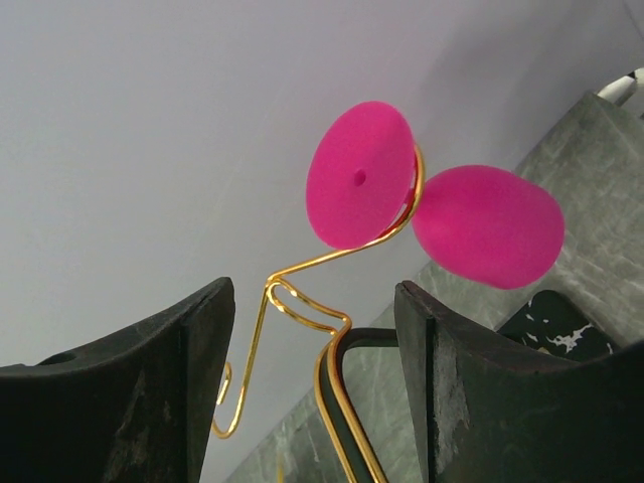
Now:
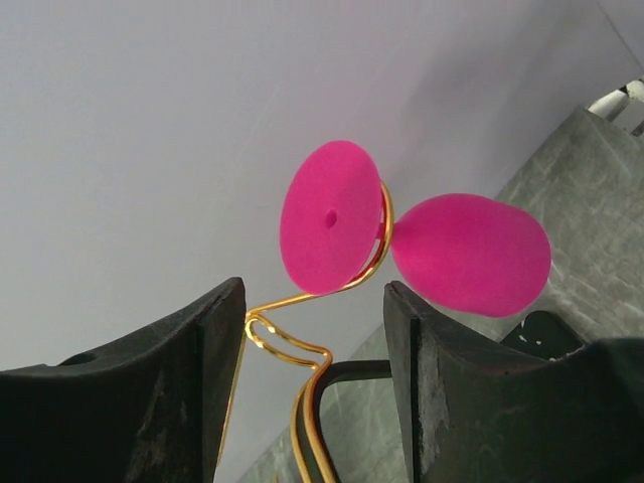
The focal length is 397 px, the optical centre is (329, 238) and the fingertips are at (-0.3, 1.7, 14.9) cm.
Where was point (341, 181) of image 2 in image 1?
[371, 141]
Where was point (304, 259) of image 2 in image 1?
[331, 216]
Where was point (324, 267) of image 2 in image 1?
[352, 223]
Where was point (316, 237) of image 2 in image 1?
[344, 196]
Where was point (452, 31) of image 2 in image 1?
[469, 10]
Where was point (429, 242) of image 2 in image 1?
[450, 210]
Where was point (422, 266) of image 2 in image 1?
[442, 234]
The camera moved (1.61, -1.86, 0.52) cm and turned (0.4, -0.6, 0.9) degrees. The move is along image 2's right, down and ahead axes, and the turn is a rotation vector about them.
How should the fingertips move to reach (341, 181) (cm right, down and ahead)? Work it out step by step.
In image 1: (371, 141)
Lens distortion: small
Corrected for the turn = (371, 141) rotated by (-0.4, 0.6, -0.9) degrees = (374, 143)
Shift in y = 143 − 181 = -38 px
Pixels from centre = 143 − 238 = -95 px
Depth = (focal length × move down − pixels from centre × move ahead) ÷ shift = (397 × (-1.86) − (-95) × 0.52) ÷ (-38) = (-738.42 − (-49.4)) ÷ (-38) = -689.02 ÷ (-38) = 18.1 cm
Right of the camera = (x − centre x) × depth ÷ focal length = (341 − 329) × 18.1 ÷ 397 = 0.5 cm
Down from the camera = (y − centre y) × depth ÷ focal length = (181 − 238) × 18.1 ÷ 397 = -2.6 cm
Offset = (right, down, depth) − fingertips = (0.5, -2.6, 18.1) − (-0.3, 1.7, 14.9) = (0.8, -4.3, 3.2) cm
If I closed now, would that point be between the fingertips? no
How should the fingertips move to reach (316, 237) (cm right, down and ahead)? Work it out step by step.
In image 1: (344, 196)
Lens distortion: small
Corrected for the turn = (344, 196) rotated by (-0.4, 0.6, -0.9) degrees = (348, 199)
Shift in y = 199 − 237 = -38 px
Pixels from centre = 199 − 238 = -39 px
Depth = (focal length × move down − pixels from centre × move ahead) ÷ shift = (397 × (-1.86) − (-39) × 0.52) ÷ (-38) = (-738.42 − (-20.28)) ÷ (-38) = -718.14 ÷ (-38) = 18.9 cm
Right of the camera = (x − centre x) × depth ÷ focal length = (316 − 329) × 18.9 ÷ 397 = -0.6 cm
Down from the camera = (y − centre y) × depth ÷ focal length = (237 − 238) × 18.9 ÷ 397 = 0.0 cm
Offset = (right, down, depth) − fingertips = (-0.6, 0.0, 18.9) − (-0.3, 1.7, 14.9) = (-0.3, -1.7, 4.0) cm
If I closed now, would that point be between the fingertips? no
